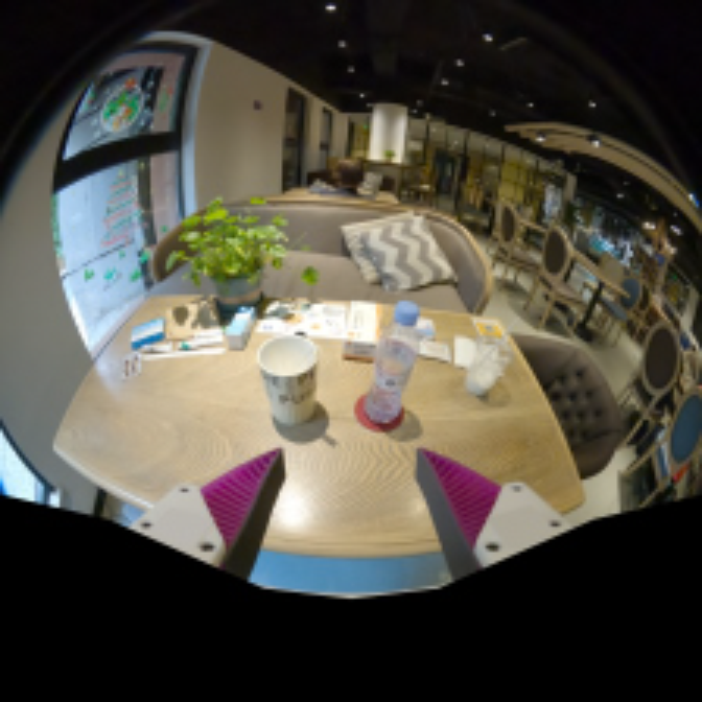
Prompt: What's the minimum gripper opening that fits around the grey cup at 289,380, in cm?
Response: Approximately 7.2 centimetres.

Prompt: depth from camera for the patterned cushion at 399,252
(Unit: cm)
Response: Estimated at 130.1 centimetres.

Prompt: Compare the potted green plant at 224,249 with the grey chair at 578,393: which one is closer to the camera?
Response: The potted green plant, by the look of it.

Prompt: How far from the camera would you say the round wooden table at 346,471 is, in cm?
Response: 39.3 centimetres.

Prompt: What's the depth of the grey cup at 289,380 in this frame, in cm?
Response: Close to 36.6 centimetres.

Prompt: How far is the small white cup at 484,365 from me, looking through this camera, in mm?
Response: Maybe 494 millimetres.

